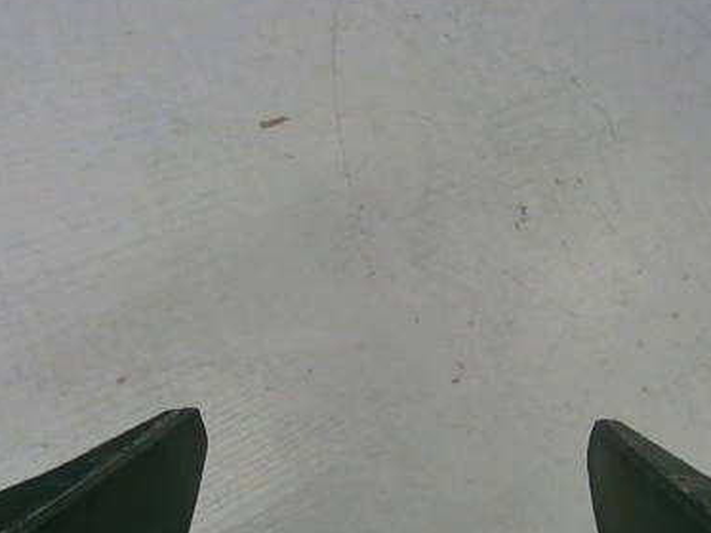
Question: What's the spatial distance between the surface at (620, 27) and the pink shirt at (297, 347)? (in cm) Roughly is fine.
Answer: This image doesn't seem to have a pink shirt in it.

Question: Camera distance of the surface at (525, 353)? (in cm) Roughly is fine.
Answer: about 30 cm

